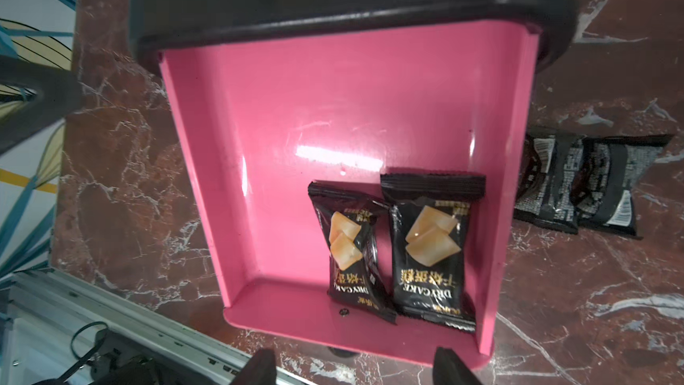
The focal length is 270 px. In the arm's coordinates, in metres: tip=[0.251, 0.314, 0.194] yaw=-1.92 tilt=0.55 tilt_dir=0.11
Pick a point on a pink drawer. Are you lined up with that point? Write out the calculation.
Pink drawer: pixel (307, 118)
Going straight down, the gripper lands at: (384, 303)
Gap right in the picture ≈ -0.044 m
Gap up in the picture ≈ 0.103 m
Picture right, in the arm's axes = (cos(yaw), sin(yaw)) = (cos(-1.92), sin(-1.92)) = (-0.342, -0.940)
Picture up, in the arm's axes = (-sin(yaw), cos(yaw)) = (0.940, -0.342)
Move = gap right · picture right + gap up · picture up = -0.044 · (-0.342, -0.940) + 0.103 · (0.940, -0.342) = (0.112, 0.006) m
New position = tip + move = (0.251, 0.314) + (0.112, 0.006) = (0.363, 0.320) m
Distance to move = √(0.112² + 0.006²) = 0.112 m
Lined up (within 0.02 m)? 0.112 ≥ 0.02, so no
